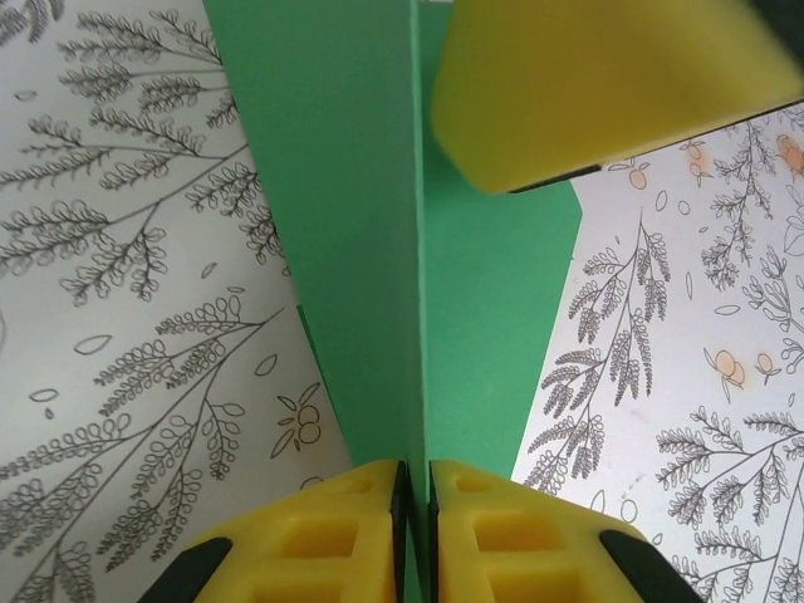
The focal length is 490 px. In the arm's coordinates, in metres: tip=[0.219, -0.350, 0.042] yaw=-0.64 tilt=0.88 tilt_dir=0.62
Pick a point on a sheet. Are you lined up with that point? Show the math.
Sheet: at (339, 189)
Where the gripper would land if lowered straight down: (415, 481)
Error right in the picture ~ -0.013 m
Error up in the picture ~ 0.075 m
Picture right, in the arm's axes = (cos(yaw), sin(yaw)) = (cos(-0.64), sin(-0.64)) = (0.802, -0.597)
Picture up, in the arm's axes = (-sin(yaw), cos(yaw)) = (0.597, 0.802)
Move = error right * picture right + error up * picture up = -0.013 * (0.802, -0.597) + 0.075 * (0.597, 0.802) = (0.034, 0.068) m
Goal = tip + move = (0.219, -0.350) + (0.034, 0.068) = (0.253, -0.282) m
Length of the move = sqrt(0.034**2 + 0.068**2) = 0.076 m
Lined up (within 0.02 m)? 0.076 >= 0.02, so no
